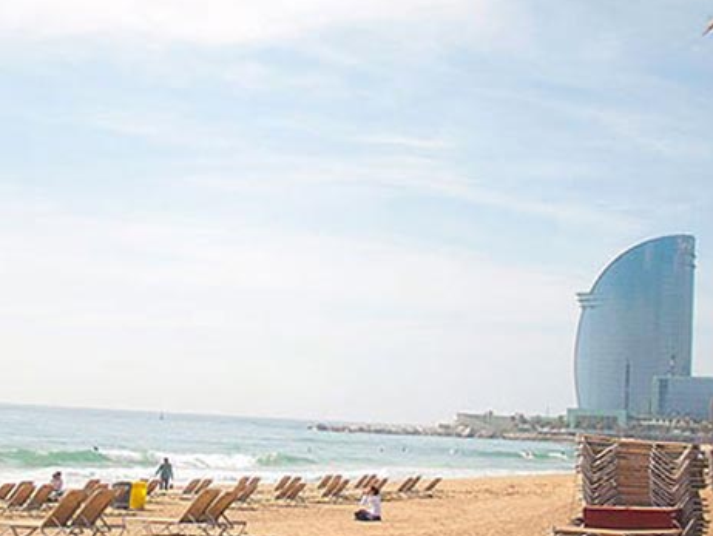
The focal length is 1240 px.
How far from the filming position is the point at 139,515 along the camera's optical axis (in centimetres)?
2085

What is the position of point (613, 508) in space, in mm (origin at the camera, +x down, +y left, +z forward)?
(2708, -2878, 13961)

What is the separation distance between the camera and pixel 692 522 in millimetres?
15093

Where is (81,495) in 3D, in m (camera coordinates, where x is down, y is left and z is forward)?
(3.06, 3.71, 16.54)

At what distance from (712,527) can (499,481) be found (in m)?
30.2

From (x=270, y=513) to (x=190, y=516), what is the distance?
7335mm

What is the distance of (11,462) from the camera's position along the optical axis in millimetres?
47202

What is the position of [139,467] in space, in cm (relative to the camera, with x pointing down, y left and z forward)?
(807, 878, 4977)

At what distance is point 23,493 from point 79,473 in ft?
71.4

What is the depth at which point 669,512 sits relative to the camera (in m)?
14.2

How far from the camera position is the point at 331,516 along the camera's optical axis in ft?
79.9

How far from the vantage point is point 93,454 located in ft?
178

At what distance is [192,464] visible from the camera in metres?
56.5

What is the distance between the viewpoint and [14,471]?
42.7m

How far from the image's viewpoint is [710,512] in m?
24.0

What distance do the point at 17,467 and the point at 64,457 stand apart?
4.91 metres
